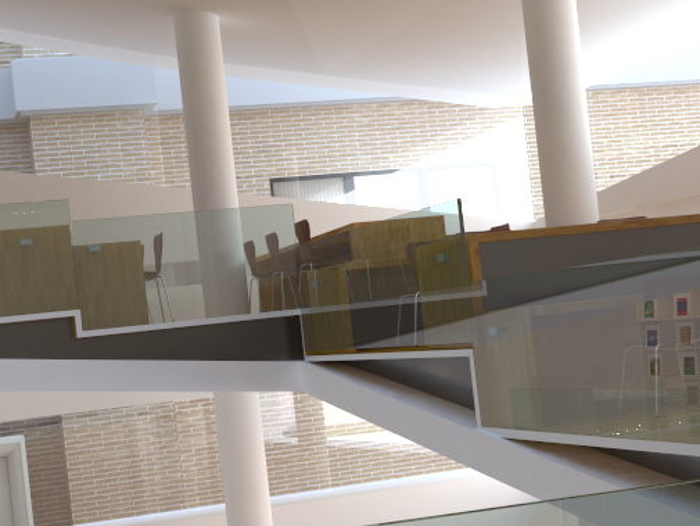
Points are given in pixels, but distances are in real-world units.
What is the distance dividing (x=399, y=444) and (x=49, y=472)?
13.0 ft

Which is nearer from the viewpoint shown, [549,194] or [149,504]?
[549,194]

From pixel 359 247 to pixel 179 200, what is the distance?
5.76m

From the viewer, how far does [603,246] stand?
684 cm

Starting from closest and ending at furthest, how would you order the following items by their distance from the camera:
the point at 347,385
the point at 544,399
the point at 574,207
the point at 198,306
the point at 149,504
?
the point at 544,399
the point at 347,385
the point at 198,306
the point at 574,207
the point at 149,504

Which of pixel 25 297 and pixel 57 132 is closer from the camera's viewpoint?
pixel 25 297

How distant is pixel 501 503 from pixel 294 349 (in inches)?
228

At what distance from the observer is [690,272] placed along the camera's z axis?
4.87 meters

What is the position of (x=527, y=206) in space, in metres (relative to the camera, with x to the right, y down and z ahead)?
(2.10, -0.67, 14.77)

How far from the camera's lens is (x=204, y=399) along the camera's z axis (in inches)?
527

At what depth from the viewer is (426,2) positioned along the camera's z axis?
11041mm

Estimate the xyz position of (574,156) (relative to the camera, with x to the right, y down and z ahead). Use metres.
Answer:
(1.79, -0.85, 9.96)

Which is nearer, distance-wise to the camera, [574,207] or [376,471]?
[574,207]

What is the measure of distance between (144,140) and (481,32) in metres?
3.87

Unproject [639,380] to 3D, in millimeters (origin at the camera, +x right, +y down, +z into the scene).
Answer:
(1217, 498, 5220)

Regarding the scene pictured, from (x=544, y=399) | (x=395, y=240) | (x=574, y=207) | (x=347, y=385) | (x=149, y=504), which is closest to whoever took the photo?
(x=544, y=399)

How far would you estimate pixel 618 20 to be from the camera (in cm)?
1155

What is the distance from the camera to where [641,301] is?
517 cm

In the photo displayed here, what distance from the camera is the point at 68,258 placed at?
8434 millimetres

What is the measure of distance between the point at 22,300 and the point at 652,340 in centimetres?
473

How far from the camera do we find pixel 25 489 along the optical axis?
1273cm

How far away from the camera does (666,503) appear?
254cm

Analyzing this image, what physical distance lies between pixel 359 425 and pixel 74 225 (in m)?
6.17
